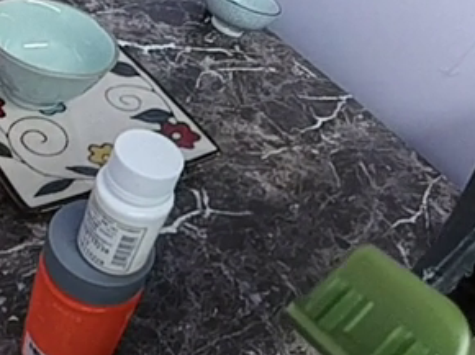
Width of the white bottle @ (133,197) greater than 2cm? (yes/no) yes
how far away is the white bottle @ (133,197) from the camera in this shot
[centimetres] 20.8
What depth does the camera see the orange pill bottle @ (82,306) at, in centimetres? 23.6
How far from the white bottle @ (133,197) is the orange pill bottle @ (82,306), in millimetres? 67
